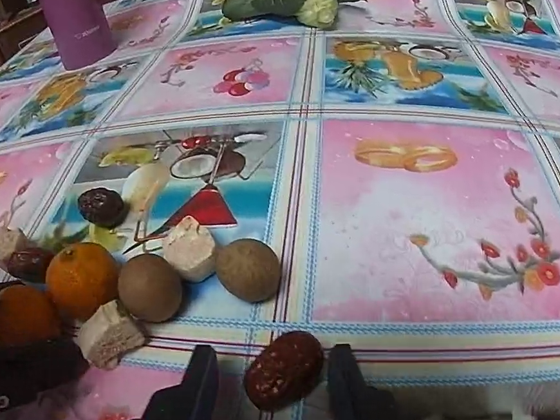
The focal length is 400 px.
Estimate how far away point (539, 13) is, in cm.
31.5
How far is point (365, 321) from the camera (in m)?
0.14
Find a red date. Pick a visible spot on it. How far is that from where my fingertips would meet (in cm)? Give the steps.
Where the fingertips would meet: at (273, 367), depth ≈ 12.9 cm
Red date: at (284, 372), depth ≈ 11.4 cm
Forward = object depth − fingertip depth = 11.4 − 12.9 = -1.5 cm
Right of the fingertips ≈ 0.3 cm
Down from the fingertips ≈ -0.3 cm
Straight-line distance = √(forward² + right² + down²) = √((-1.5)² + 0.3² + (-0.3)²) = 1.6 cm
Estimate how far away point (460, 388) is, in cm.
11.7
